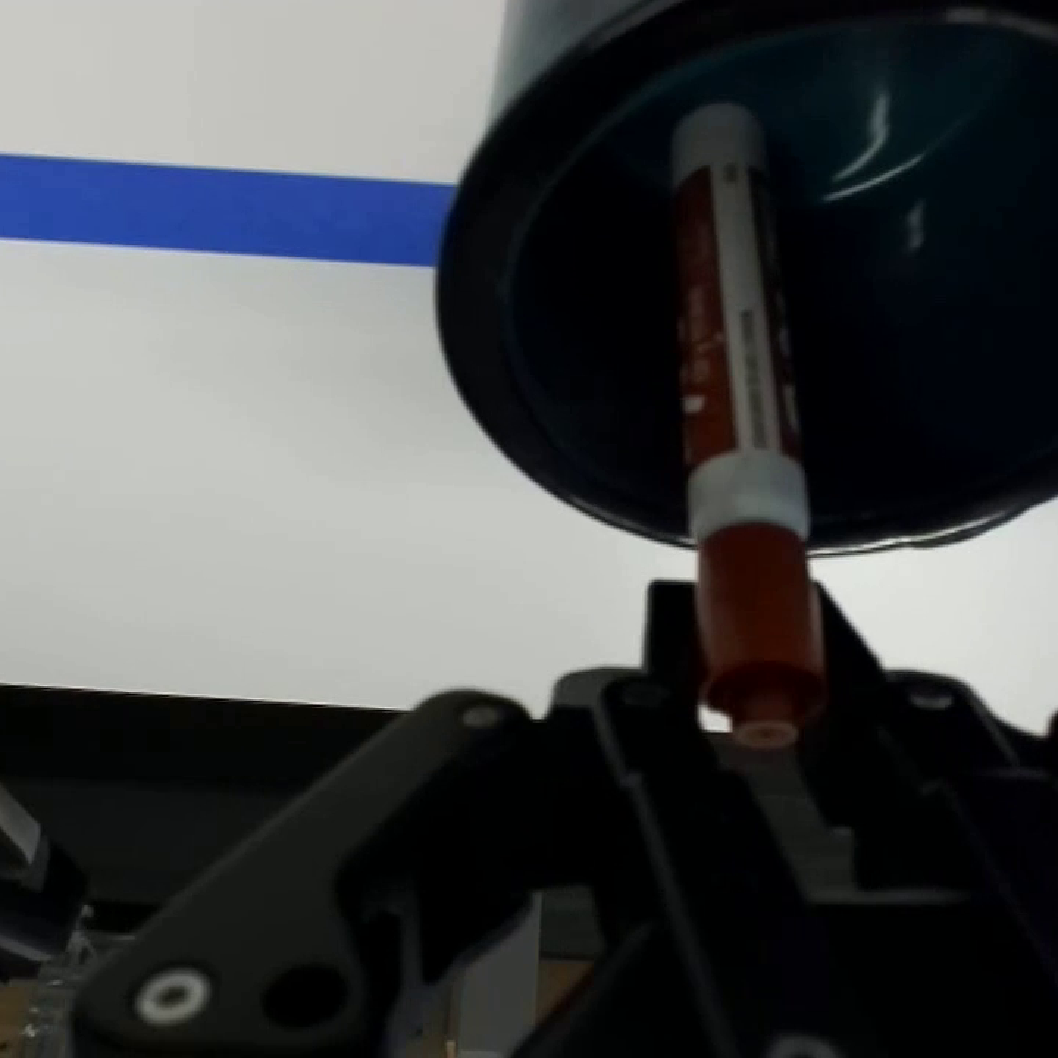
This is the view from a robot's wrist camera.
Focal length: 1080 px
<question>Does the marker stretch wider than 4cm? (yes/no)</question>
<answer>no</answer>
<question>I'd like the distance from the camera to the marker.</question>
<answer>15.5cm</answer>
